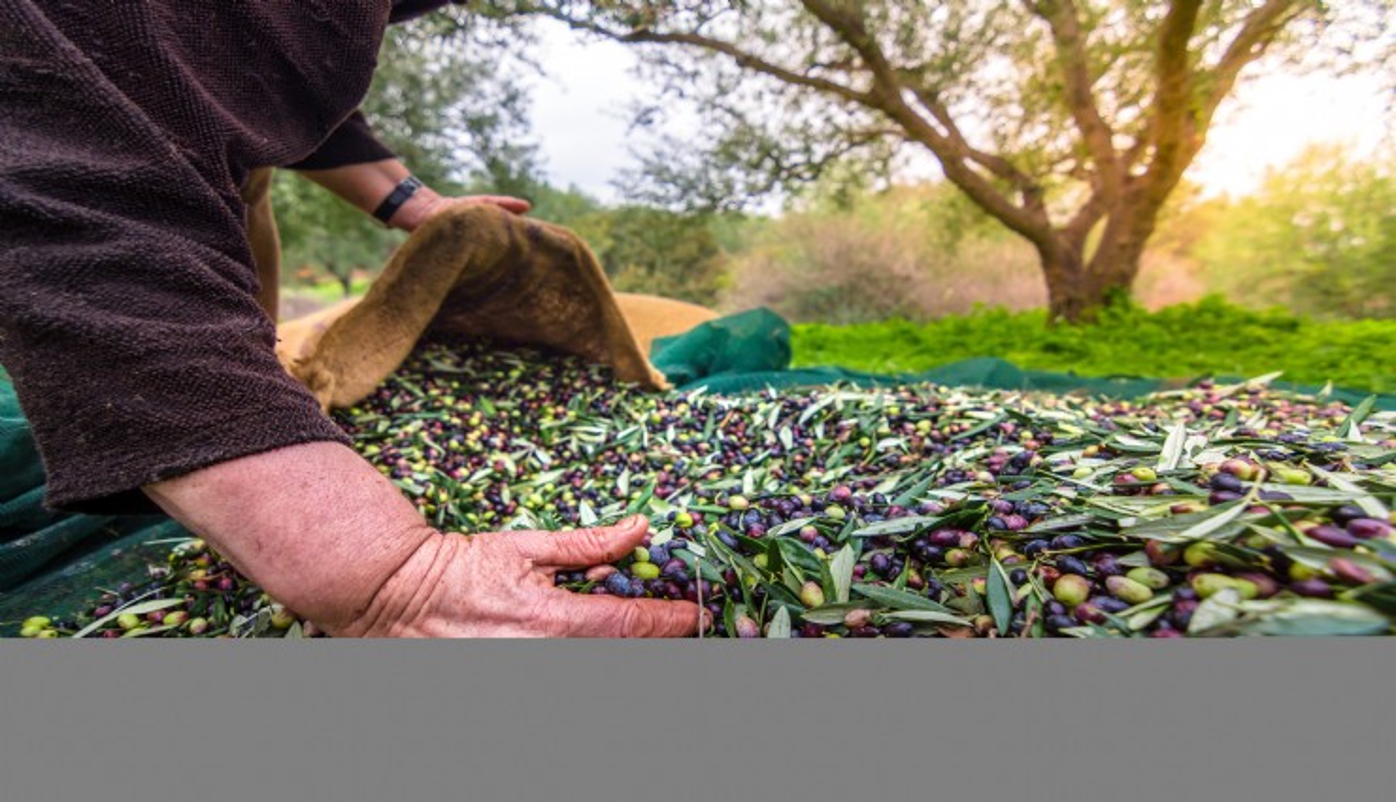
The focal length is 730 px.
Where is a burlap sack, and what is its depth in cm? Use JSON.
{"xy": [481, 300], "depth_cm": 107.1}
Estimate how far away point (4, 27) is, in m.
0.436
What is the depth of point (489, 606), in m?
0.463
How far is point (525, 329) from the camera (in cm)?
113.3
